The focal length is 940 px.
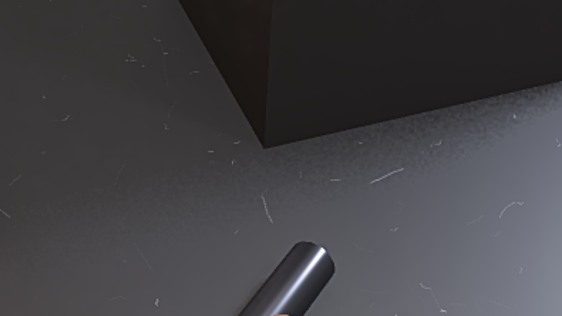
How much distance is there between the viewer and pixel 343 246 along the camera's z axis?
0.537 meters

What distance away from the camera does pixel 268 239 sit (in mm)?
538

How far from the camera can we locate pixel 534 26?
0.618 meters

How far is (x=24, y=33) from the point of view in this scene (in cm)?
67.5

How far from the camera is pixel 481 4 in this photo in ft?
1.925

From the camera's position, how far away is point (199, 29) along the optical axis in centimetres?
67.7

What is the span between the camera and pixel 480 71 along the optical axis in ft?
2.057

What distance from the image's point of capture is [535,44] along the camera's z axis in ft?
2.069
